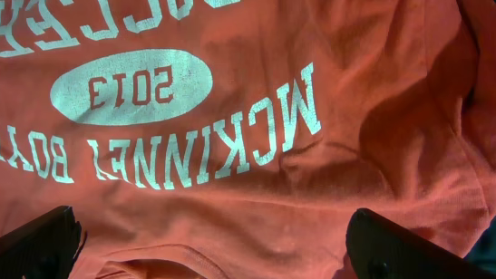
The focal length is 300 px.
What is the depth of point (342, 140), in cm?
19.8
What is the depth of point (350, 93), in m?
0.192
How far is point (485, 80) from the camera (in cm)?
17.3
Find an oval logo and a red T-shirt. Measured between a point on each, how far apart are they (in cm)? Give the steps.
Oval logo: pixel (139, 87), depth ~ 23.0 cm
Red T-shirt: pixel (219, 97), depth ~ 21.3 cm
Offset in the image plane ~ 6.3 cm
Depth offset = 23.0 - 21.3 = 1.7 cm
Straight-line distance = sqrt(offset in the image plane**2 + depth offset**2) = sqrt(6.3**2 + 1.7**2) = 6.5 cm
